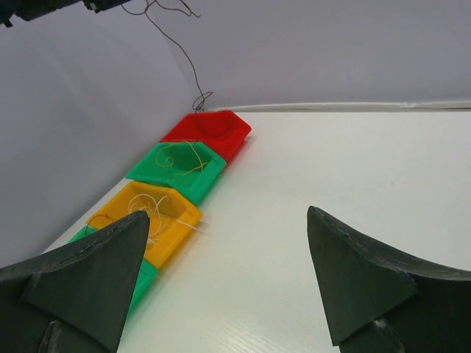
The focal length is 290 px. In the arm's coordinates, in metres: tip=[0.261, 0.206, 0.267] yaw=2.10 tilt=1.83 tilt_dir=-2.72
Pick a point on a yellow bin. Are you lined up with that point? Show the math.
Yellow bin: at (172, 213)
Spot straight below the gripper: below the picture
Offset right in the picture ~ -0.203 m
Offset up in the picture ~ 0.299 m
Picture right, in the arm's axes = (cos(yaw), sin(yaw)) = (cos(2.10), sin(2.10)) = (-0.505, 0.863)
Picture up, in the arm's axes = (-sin(yaw), cos(yaw)) = (-0.863, -0.505)
Move = offset right * picture right + offset up * picture up = -0.203 * (-0.505, 0.863) + 0.299 * (-0.863, -0.505) = (-0.156, -0.326) m
Goal = tip + move = (0.261, 0.206) + (-0.156, -0.326) = (0.105, -0.120) m
Length of the move = sqrt((-0.156)**2 + (-0.326)**2) = 0.361 m
Lined up (within 0.02 m)? 0.361 >= 0.02, so no
